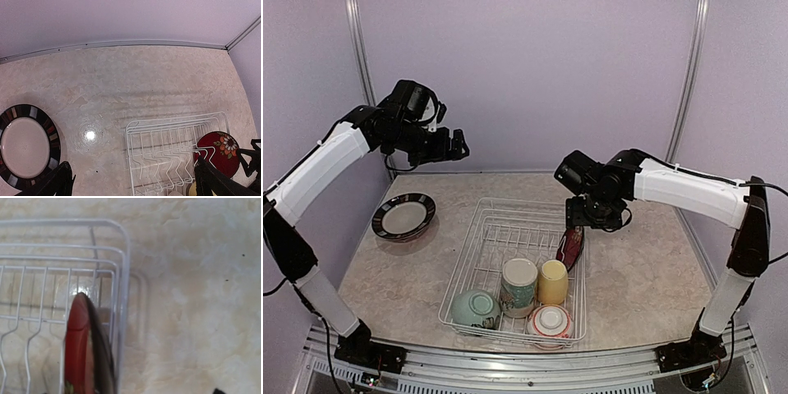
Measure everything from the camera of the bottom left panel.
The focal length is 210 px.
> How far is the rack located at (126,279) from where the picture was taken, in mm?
The rack located at (126,279) sits about 261 mm away.
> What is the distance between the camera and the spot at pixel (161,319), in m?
About 0.257 m.
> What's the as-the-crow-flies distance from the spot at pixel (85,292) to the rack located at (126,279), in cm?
About 5.3 cm, straight-line.
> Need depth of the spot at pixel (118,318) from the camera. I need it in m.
Roughly 0.255 m from the viewpoint.
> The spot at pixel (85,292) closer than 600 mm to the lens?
yes
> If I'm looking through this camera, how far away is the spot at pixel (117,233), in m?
It's 0.268 m away.
